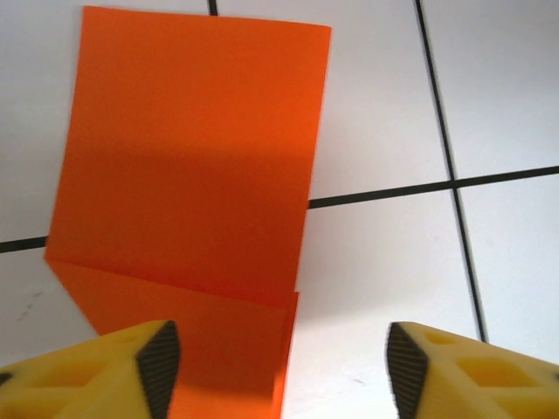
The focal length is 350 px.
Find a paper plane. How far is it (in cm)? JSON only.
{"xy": [192, 166], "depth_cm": 14.0}
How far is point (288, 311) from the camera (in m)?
0.14
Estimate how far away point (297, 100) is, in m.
0.15
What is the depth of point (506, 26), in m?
0.17
